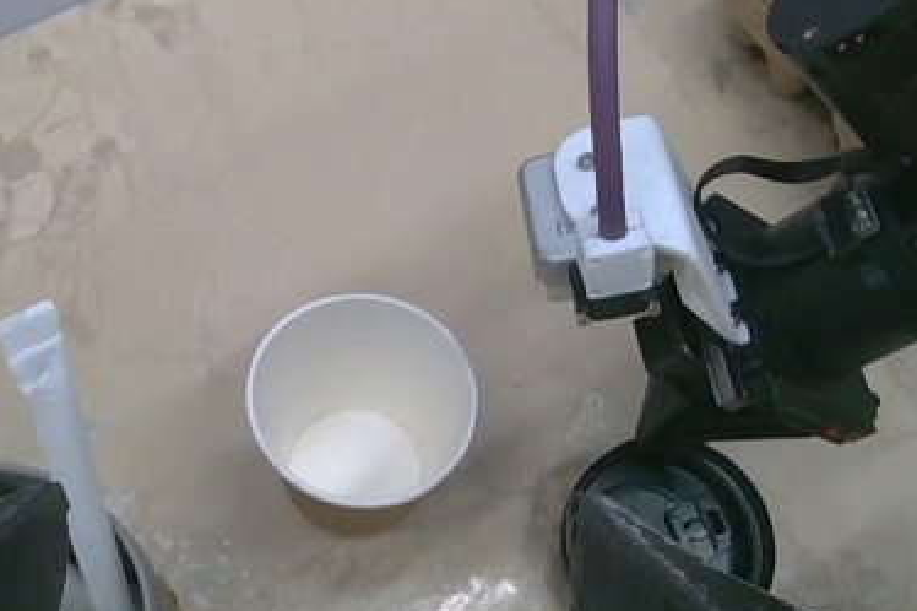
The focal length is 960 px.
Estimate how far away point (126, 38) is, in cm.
55.8
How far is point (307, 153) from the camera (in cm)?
52.6
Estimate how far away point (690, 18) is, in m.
0.583
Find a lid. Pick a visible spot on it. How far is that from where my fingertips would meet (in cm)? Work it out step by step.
Where the fingertips would meet: at (313, 514), depth: about 14.8 cm
Lid: at (690, 494), depth: about 43.3 cm
Ahead = object depth - fingertip depth = 43.3 - 14.8 = 28.5 cm
Right of the fingertips: about 15.5 cm
Down from the fingertips: about 3.8 cm
Straight-line distance = sqrt(ahead^2 + right^2 + down^2) = sqrt(28.5^2 + 15.5^2 + 3.8^2) = 32.7 cm
